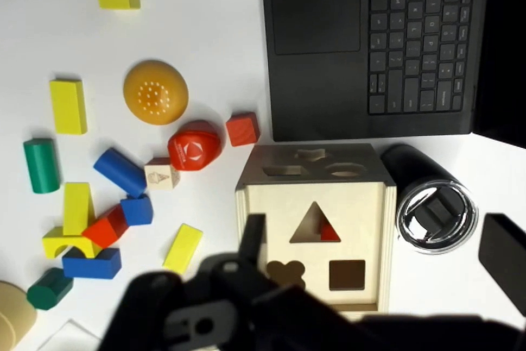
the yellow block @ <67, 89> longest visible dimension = 2 in
